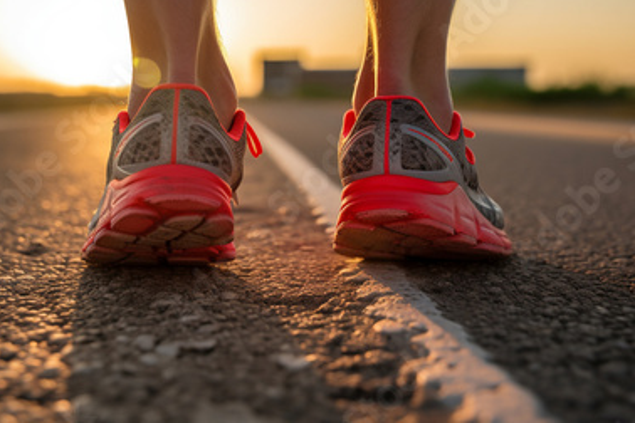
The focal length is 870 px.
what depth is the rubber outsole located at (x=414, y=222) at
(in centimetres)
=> 51.1
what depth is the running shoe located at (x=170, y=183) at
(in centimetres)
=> 50.3
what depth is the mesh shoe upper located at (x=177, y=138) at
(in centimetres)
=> 52.6
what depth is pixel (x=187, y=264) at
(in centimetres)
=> 53.3
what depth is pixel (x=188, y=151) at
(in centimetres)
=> 52.4
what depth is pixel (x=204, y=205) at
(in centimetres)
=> 49.6
